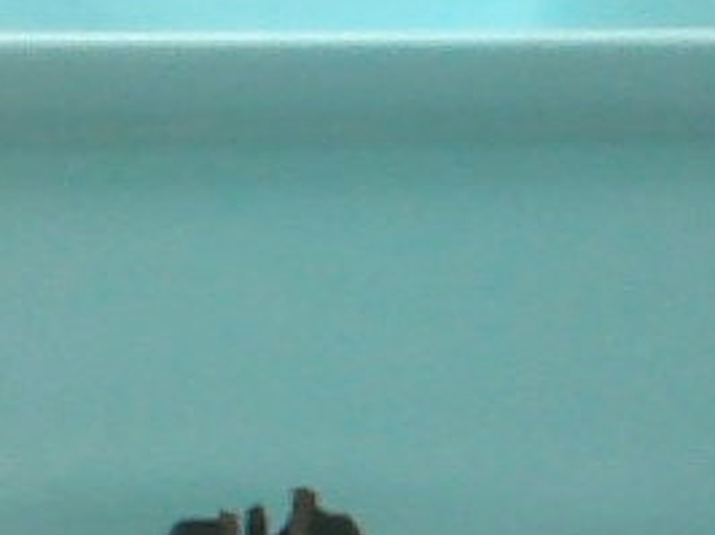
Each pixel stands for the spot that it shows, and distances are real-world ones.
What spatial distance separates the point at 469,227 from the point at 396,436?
0.04m

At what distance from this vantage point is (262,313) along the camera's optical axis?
18.8 centimetres

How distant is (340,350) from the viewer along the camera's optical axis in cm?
19.2

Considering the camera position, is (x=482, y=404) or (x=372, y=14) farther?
(x=372, y=14)

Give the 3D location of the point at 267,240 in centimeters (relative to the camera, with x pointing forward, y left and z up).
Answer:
(18.2, 1.2, 0.4)

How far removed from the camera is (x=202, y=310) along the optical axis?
0.19 meters

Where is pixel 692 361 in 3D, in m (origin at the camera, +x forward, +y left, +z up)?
(0.200, -0.049, -0.014)

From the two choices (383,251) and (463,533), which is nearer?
(383,251)

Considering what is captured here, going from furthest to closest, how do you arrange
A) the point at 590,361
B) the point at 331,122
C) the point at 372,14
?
the point at 372,14, the point at 590,361, the point at 331,122

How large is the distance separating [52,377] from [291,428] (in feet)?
0.12

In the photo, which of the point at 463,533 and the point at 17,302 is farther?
the point at 463,533

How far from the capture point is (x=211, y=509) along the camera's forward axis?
20.6cm

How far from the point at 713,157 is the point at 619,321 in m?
0.03

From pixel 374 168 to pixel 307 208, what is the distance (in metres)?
0.01

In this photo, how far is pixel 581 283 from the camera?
19.1 cm

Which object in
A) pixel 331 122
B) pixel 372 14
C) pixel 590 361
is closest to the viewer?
pixel 331 122

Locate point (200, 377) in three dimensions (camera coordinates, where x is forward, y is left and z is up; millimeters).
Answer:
(192, 23, -16)

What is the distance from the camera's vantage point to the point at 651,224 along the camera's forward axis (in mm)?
187

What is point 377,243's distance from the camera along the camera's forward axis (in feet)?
0.60

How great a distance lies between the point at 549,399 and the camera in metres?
0.20

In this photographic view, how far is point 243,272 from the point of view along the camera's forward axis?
0.18 m

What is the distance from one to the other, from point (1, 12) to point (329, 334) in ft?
1.05
